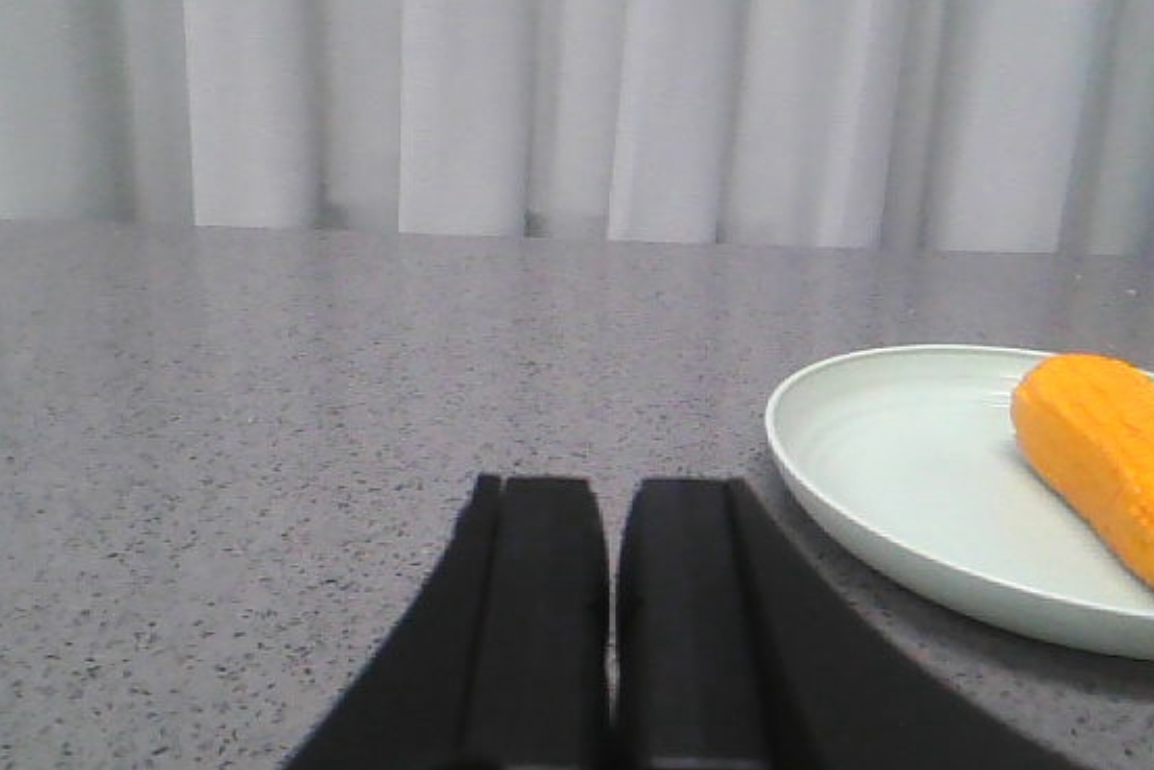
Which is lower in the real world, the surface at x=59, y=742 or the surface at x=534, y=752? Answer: surface at x=59, y=742
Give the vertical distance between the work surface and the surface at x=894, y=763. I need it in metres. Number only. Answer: 0.121
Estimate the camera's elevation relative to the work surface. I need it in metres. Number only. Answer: 0.167
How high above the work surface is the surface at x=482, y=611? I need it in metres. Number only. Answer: 0.116
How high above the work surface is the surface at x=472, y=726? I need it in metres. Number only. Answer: 0.115
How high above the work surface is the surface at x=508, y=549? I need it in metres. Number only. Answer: 0.116
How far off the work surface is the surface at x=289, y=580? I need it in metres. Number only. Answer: 0.000
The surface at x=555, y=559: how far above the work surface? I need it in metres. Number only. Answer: 0.116
